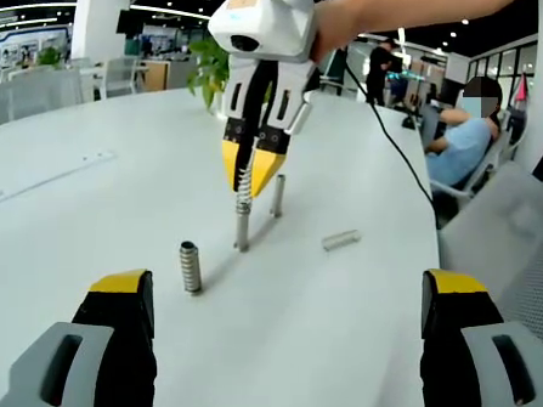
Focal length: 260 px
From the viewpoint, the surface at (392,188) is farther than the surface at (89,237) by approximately twenty-two centimetres.
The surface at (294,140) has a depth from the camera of sixty-four centimetres.
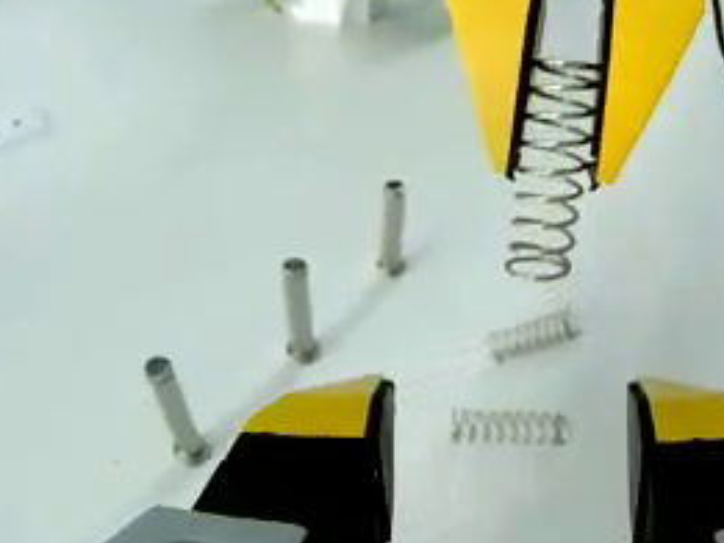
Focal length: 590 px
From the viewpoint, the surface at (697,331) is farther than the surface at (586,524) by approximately nine centimetres.
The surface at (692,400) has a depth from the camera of nine centimetres.
